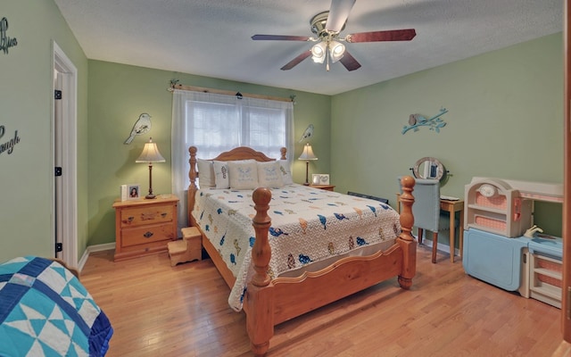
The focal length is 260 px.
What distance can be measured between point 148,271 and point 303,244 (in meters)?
1.85

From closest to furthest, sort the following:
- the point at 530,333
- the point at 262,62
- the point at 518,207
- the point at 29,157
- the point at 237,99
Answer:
the point at 29,157, the point at 530,333, the point at 518,207, the point at 262,62, the point at 237,99

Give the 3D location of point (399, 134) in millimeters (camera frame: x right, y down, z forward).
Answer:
(1670, -648, 3797)

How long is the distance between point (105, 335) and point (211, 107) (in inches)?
133

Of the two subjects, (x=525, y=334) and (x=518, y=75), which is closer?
(x=525, y=334)

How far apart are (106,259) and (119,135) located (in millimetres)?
1529

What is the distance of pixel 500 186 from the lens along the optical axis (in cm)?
241

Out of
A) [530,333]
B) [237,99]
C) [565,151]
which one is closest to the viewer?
[565,151]

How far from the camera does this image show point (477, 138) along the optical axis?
117 inches

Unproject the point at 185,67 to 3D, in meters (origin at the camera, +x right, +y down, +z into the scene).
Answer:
(-1.32, -1.46, 3.41)

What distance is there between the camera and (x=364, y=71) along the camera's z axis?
3533 millimetres

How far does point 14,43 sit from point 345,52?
2098 millimetres

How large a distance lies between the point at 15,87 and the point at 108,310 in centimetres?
166

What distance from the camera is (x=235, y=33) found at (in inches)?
96.4

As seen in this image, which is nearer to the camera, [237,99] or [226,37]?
[226,37]

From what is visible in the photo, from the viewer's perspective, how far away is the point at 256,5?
2.00m

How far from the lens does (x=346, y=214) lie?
211 centimetres

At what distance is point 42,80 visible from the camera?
1.70m

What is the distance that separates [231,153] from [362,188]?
227cm

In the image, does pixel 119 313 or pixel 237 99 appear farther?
pixel 237 99

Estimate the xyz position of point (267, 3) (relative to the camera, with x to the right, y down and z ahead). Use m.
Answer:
(-0.14, -1.33, 1.96)

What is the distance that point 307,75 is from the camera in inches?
145

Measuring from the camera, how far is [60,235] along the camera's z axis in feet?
7.87
